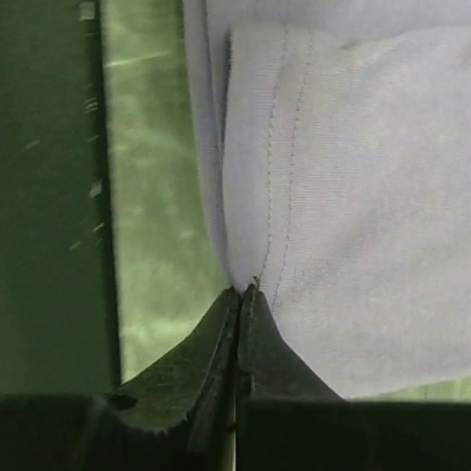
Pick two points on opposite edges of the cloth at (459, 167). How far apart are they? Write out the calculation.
True span ~ 10.5 cm
Endpoints: (457, 27), (463, 374)
Apparent span = sqrt((463 - 457)**2 + (374 - 27)**2) = 347 px
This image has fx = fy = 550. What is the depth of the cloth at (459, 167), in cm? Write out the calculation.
Distance = focal length * true span / apparent span = 550 * 10.5 / 347 = 16.6 cm
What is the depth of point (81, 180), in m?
0.17
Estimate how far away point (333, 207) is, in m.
0.16
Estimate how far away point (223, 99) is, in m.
0.15
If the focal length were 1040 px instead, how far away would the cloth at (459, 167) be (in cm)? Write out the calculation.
Distance = focal length * true span / apparent span = 1040 * 10.5 / 347 = 31.5 cm
